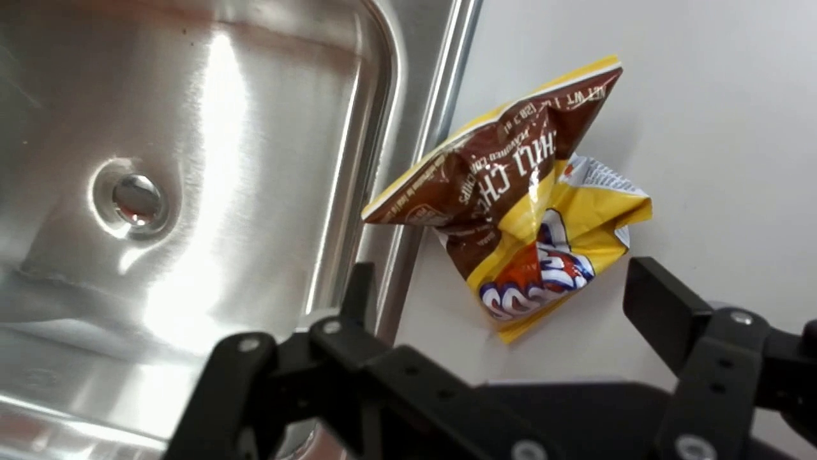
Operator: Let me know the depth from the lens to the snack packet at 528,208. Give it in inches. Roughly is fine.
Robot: Its depth is about 7 in.
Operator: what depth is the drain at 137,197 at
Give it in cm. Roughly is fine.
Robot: Around 39 cm.
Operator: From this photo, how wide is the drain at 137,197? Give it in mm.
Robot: About 44 mm, judging by the image.
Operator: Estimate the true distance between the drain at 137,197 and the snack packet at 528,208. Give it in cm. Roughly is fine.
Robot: Best guess: 34 cm.
